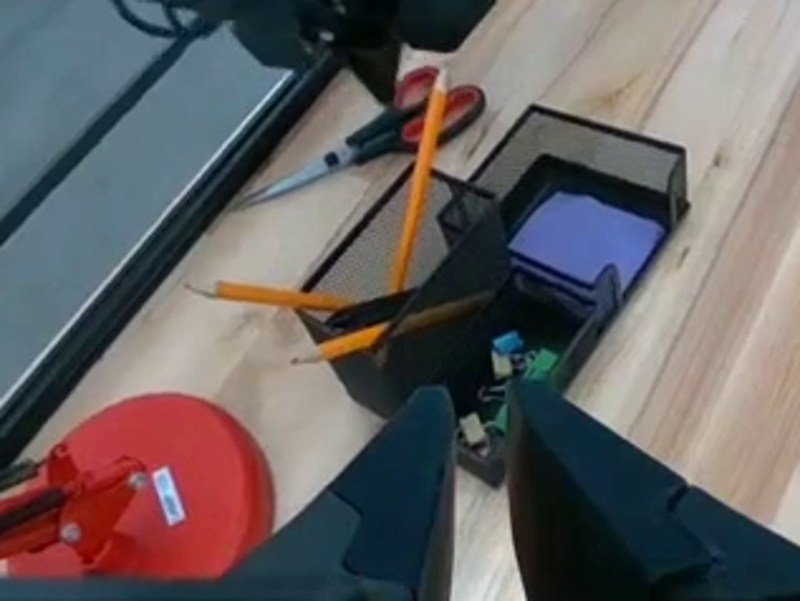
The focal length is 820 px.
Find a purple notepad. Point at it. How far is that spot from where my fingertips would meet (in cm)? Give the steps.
Where the fingertips would meet: pixel (485, 423), depth ≈ 11.0 cm
Purple notepad: pixel (581, 236), depth ≈ 48.6 cm
Forward = object depth - fingertip depth = 48.6 - 11.0 = 37.6 cm
Right of the fingertips ≈ 9.2 cm
Down from the fingertips ≈ -4.5 cm
Distance = √(forward² + right² + down²) = √(37.6² + 9.2² + (-4.5)²) = 39.0 cm
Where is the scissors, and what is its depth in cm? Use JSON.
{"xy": [389, 135], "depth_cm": 58.3}
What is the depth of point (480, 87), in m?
0.599
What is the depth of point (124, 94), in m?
2.193
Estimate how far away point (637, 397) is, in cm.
43.0
